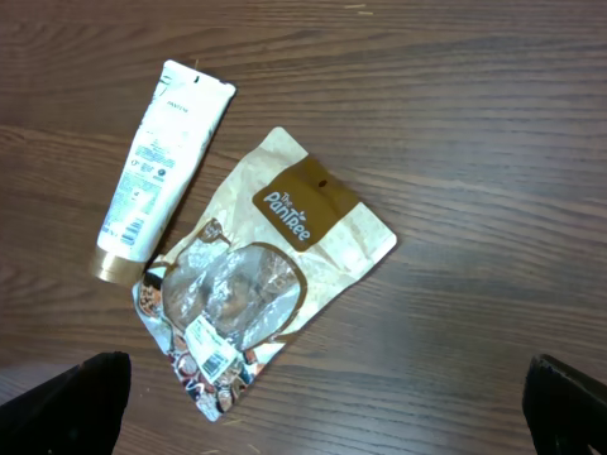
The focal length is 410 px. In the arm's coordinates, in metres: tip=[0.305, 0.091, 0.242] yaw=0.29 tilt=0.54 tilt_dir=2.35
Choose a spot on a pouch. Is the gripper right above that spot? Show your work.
Pouch: pixel (254, 285)
Spot straight below the gripper: (408, 279)
Offset right in the image ≈ -0.126 m
Offset up in the image ≈ -0.006 m
Image right, in the arm's axes = (cos(yaw), sin(yaw)) = (cos(0.29), sin(0.29)) = (0.958, 0.286)
Image up, in the arm's axes = (-sin(yaw), cos(yaw)) = (-0.286, 0.958)
Move = offset right × image right + offset up × image up = -0.126 × (0.958, 0.286) + (-0.006) × (-0.286, 0.958) = (-0.119, -0.042) m
Goal = tip + move = (0.305, 0.091) + (-0.119, -0.042) = (0.186, 0.049) m
Distance to move = √((-0.119)² + (-0.042)²) = 0.126 m
Lined up (within 0.02 m)? 0.126 ≥ 0.02, so no
